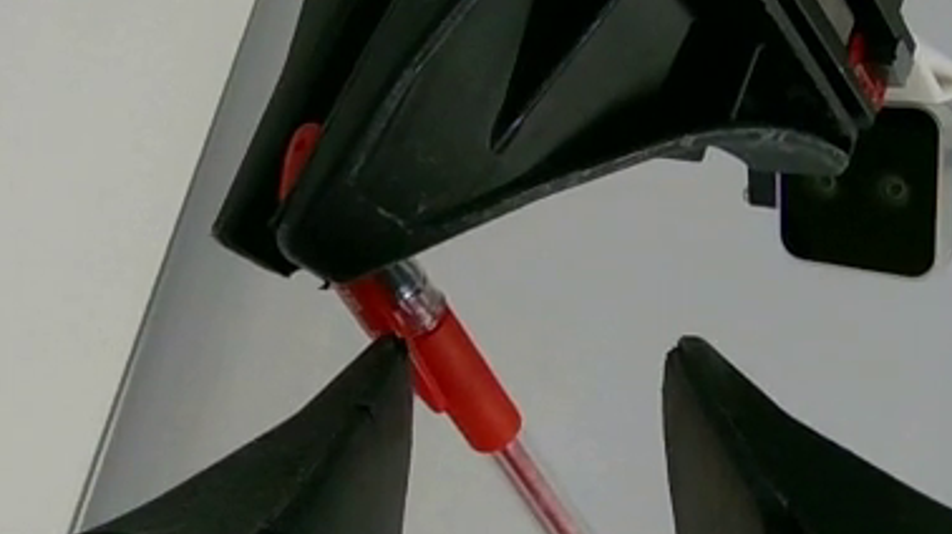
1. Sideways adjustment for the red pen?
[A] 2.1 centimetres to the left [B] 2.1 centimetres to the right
[A] 2.1 centimetres to the left
